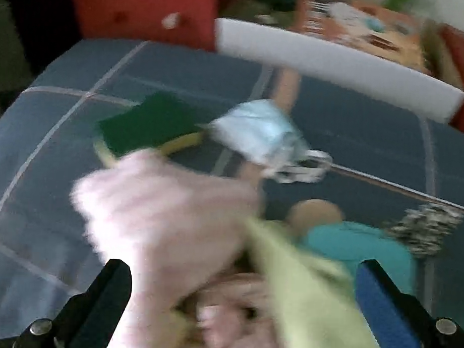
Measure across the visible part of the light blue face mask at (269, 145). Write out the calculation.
Physical size: about 5.6 cm
Edge pixels: (256, 163), (289, 119)
Apparent size = sqrt((289 - 256)^2 + (163 - 119)^2) = 55 px
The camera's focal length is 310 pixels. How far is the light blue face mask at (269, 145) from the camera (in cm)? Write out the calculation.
Depth = focal length * physical size / apparent size = 310 * 5.6 / 55 = 31.6 cm
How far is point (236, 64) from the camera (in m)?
0.415
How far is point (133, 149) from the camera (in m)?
0.277
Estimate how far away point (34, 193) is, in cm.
27.0
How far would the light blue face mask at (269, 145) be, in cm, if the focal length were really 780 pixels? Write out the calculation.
Depth = focal length * physical size / apparent size = 780 * 5.6 / 55 = 79.4 cm
